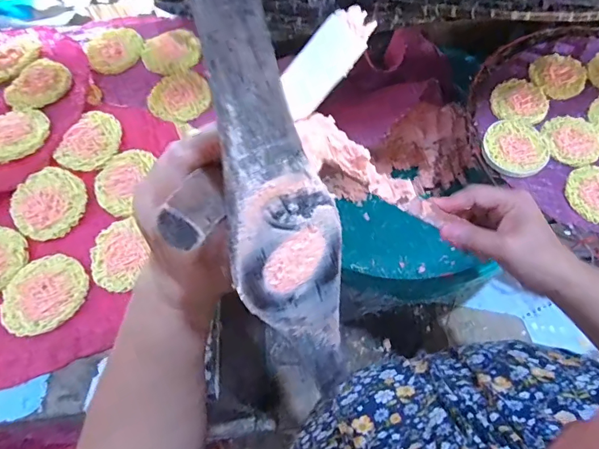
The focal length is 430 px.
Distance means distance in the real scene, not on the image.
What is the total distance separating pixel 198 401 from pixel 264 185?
8.05 inches

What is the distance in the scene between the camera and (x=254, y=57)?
14.8 centimetres

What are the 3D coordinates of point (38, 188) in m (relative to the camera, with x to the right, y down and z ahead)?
(-0.281, -0.043, 0.516)

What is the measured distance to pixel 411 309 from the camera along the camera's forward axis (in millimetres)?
650

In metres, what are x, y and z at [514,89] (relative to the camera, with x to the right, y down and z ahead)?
(0.313, -0.195, 0.572)

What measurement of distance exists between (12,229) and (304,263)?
421 mm

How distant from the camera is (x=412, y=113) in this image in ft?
2.233

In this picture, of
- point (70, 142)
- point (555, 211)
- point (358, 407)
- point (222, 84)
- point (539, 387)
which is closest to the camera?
point (222, 84)

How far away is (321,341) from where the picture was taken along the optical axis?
0.283 m

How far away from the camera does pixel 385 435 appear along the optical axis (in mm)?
299

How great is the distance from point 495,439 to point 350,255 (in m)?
0.450

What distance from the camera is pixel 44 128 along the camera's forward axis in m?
0.554

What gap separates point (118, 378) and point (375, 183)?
21.6cm

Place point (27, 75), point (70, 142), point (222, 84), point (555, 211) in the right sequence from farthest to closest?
point (27, 75) → point (70, 142) → point (555, 211) → point (222, 84)

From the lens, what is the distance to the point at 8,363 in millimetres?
452

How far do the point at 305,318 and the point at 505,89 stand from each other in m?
0.498

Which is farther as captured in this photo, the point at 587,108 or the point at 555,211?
the point at 587,108

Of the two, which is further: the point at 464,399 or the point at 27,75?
the point at 27,75

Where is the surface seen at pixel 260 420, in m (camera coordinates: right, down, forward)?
(-0.045, 0.264, 0.618)

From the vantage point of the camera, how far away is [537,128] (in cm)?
54.1

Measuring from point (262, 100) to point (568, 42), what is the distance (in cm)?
68.3

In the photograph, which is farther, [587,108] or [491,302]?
[491,302]

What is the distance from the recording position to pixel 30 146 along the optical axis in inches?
21.27
